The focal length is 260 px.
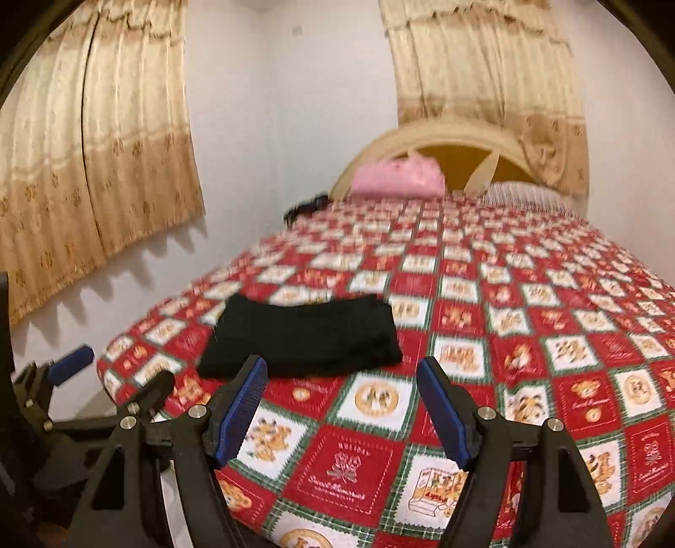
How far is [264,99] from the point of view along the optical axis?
1725 mm

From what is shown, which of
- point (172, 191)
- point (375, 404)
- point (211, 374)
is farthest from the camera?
point (172, 191)

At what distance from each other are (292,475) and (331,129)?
2156mm

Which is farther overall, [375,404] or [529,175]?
[529,175]

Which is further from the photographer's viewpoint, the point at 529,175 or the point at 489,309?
the point at 529,175

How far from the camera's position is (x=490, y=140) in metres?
1.34

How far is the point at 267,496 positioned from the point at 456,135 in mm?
1973

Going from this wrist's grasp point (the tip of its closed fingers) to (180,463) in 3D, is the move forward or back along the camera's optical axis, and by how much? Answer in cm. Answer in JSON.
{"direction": "back", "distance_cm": 7.7}

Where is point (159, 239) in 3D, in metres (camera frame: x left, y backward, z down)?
(1.031, -1.200, -0.289)

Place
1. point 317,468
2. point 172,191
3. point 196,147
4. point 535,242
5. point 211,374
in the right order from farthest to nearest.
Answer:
1. point 196,147
2. point 172,191
3. point 535,242
4. point 211,374
5. point 317,468

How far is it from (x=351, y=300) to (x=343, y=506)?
300 mm

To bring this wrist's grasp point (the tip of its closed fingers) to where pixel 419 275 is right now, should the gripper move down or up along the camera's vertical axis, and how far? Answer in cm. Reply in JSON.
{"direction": "up", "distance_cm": 6.9}

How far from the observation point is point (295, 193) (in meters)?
2.14

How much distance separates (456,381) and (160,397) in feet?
1.00

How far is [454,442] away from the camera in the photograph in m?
0.07

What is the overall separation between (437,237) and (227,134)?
1635 mm

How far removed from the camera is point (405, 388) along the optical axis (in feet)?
0.94

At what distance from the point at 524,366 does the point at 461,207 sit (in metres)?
1.10

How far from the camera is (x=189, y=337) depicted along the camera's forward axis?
428 millimetres

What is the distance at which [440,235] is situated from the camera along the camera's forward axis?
0.80 meters

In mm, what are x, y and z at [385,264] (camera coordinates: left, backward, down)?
(-107, -604, -61)

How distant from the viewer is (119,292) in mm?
991

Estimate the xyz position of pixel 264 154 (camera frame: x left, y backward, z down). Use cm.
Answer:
(63.2, -189.6, -113.8)

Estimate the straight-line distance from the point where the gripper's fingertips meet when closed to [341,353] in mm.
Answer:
196

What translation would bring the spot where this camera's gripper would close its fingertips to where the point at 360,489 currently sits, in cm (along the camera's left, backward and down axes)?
(-1.7, -5.5, 14.4)

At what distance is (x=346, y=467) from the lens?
0.21 metres

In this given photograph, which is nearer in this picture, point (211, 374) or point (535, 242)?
point (211, 374)
